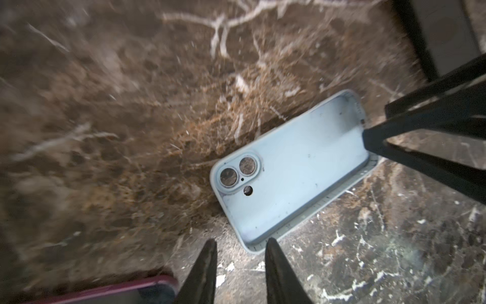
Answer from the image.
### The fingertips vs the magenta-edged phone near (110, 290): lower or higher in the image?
Higher

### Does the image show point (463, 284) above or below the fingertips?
Below

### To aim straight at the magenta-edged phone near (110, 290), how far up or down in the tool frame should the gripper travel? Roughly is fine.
Down 4cm

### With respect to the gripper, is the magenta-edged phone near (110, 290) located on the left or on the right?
Left

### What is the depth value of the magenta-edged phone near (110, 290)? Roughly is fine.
Roughly 11cm

